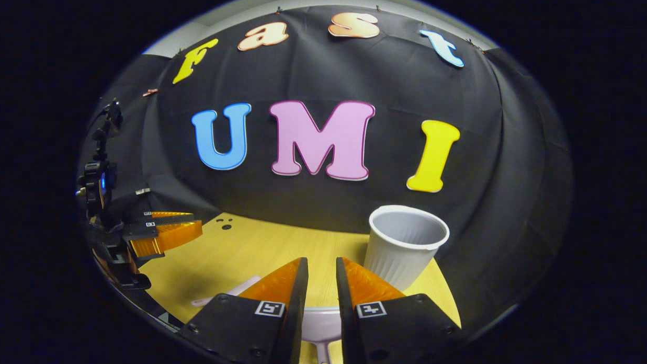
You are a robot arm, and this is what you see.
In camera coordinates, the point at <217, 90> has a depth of 451 millimetres.
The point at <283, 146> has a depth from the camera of 552 millimetres.
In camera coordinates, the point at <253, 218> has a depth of 724 millimetres.
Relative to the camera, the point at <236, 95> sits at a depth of 460 millimetres.
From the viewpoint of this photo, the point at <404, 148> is 493 millimetres away.
